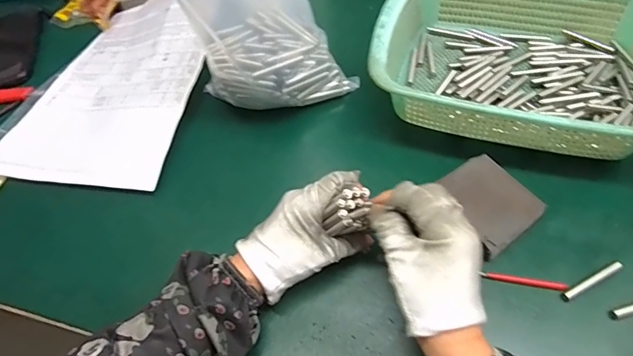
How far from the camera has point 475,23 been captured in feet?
1.68

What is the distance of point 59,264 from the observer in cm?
44.2

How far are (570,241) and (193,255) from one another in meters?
0.32

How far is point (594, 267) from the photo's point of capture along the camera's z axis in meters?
0.33

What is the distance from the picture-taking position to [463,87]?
450mm

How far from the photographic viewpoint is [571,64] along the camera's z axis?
0.45 m

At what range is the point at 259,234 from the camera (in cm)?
35.6

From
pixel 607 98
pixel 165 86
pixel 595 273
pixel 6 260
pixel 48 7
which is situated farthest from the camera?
pixel 48 7

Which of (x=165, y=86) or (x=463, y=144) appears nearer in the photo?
(x=463, y=144)

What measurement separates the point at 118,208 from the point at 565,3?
1.784ft

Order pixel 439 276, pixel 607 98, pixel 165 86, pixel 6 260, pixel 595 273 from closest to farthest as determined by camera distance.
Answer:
pixel 439 276, pixel 595 273, pixel 607 98, pixel 6 260, pixel 165 86

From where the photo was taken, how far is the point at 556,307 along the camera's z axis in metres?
0.33

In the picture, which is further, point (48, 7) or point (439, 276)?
point (48, 7)

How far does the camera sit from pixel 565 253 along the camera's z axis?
0.34 m

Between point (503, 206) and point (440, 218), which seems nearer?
point (440, 218)

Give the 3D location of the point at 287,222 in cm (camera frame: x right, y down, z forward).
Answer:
(-2.1, 3.6, 34.5)

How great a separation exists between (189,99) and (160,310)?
25.7 centimetres

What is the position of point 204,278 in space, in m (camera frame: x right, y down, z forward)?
(-0.082, 0.075, 0.333)

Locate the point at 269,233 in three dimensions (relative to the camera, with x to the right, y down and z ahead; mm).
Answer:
(-35, 45, 350)

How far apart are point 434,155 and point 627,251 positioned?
0.20m

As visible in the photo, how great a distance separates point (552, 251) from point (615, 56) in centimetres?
26.2

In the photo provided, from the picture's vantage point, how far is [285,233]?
0.34 metres

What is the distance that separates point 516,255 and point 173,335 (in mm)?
283
